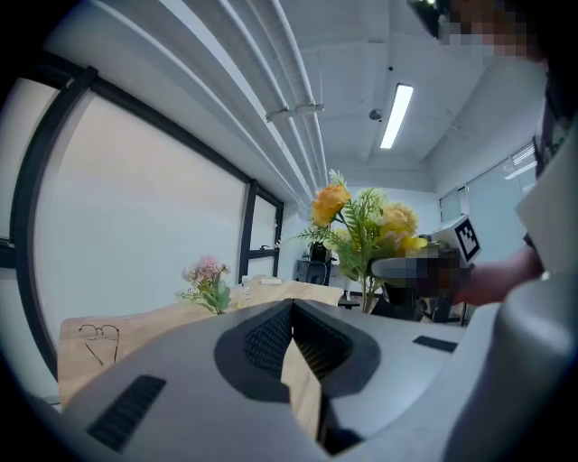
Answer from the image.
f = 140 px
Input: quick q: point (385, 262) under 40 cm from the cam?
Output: Yes.
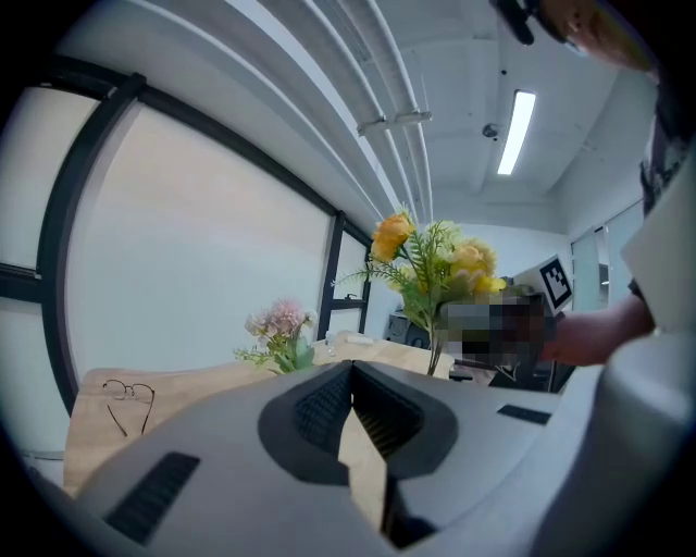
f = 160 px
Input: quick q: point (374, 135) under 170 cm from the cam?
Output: Yes.
